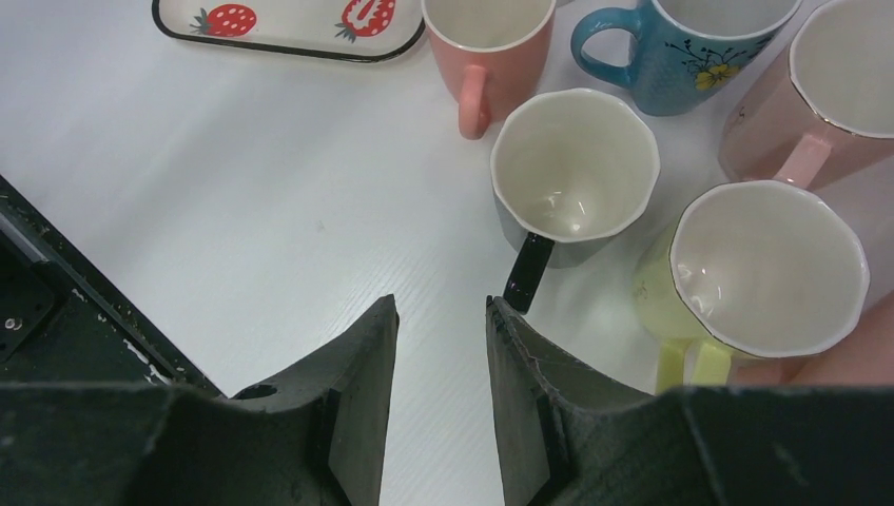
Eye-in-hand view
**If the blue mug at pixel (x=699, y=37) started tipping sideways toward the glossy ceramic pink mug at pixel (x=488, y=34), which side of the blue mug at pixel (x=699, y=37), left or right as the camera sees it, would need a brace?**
left

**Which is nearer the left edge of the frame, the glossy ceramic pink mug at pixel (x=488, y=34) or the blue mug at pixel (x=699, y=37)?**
the glossy ceramic pink mug

